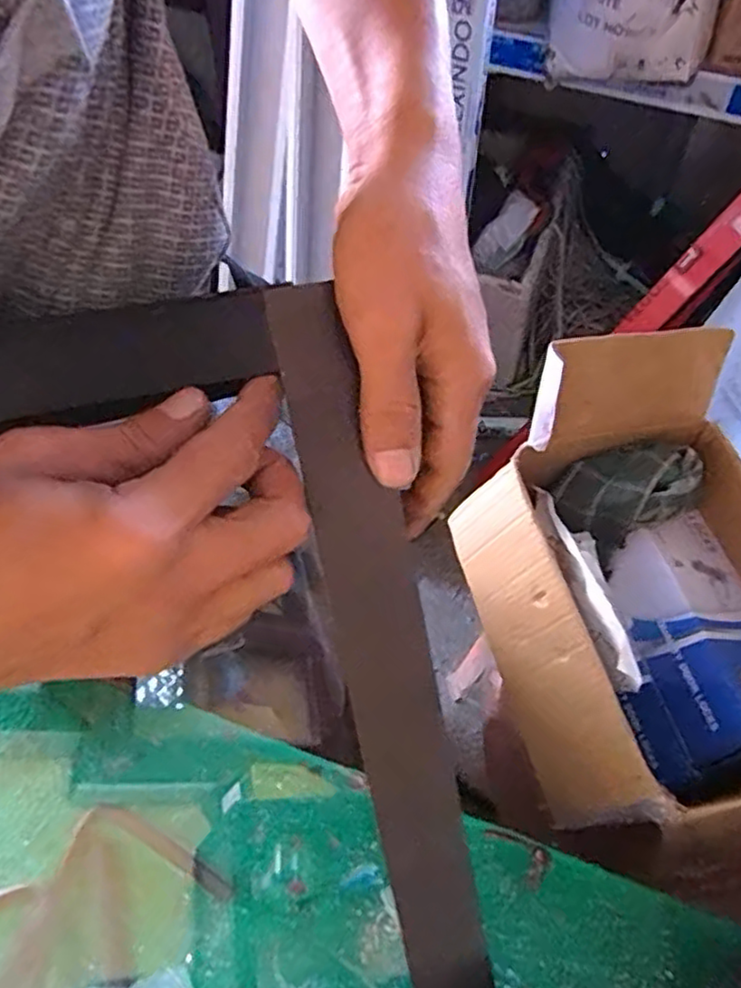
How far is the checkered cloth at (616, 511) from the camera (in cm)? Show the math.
Endpoints: (571, 533), (689, 446)
Real size ≈ 14.1 cm
Apparent size = √((689 - 571)² + (533 - 446)²) = 147 px
Focal length ≈ 670 px
Distance = focal length · real size / apparent size = 670 · 14.1 / 147 = 64.3 cm
